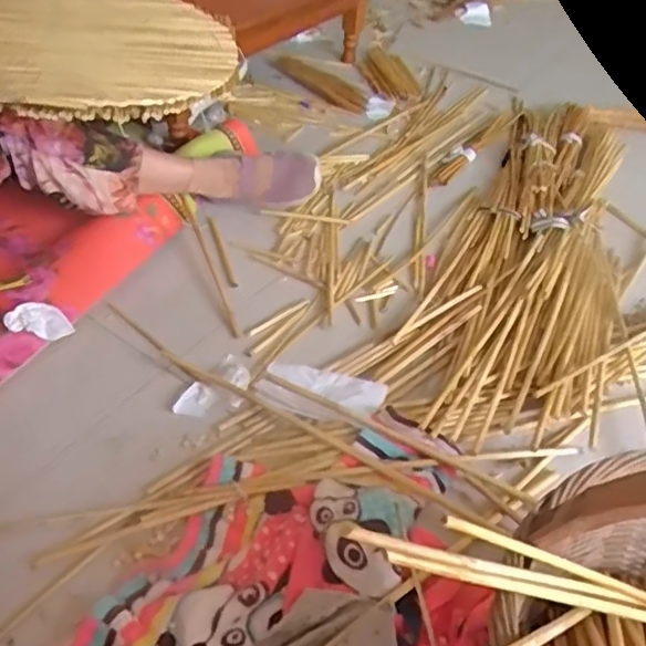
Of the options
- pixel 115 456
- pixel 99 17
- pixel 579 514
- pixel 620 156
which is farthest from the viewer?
pixel 620 156

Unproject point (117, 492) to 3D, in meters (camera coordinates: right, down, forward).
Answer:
(-0.259, 0.214, 0.830)

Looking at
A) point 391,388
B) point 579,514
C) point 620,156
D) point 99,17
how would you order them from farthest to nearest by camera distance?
point 620,156 > point 99,17 > point 391,388 > point 579,514

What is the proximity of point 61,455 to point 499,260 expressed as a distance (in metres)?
0.780

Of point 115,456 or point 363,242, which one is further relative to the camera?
point 363,242

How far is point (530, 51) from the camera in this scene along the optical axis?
194.7cm

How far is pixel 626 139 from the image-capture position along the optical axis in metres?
1.519

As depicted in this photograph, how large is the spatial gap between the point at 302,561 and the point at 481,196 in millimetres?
853

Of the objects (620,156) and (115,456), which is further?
(620,156)

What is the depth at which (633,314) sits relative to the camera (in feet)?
3.688

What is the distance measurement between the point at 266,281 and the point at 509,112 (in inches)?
33.45

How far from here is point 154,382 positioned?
0.951 m

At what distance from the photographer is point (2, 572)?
742 mm

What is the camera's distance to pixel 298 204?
49.53 inches

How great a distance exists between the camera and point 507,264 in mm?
1165

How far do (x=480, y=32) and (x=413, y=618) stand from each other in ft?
5.955

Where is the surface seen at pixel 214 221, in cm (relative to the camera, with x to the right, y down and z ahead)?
(-20.0, -18.6, 121.0)

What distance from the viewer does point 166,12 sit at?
1196 mm

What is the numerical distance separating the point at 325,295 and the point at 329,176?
34.6 cm

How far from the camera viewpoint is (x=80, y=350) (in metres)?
0.980

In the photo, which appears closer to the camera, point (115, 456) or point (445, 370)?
point (115, 456)

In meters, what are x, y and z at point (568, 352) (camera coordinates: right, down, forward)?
(0.373, 0.045, 1.003)

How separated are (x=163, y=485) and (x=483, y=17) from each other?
5.965 feet
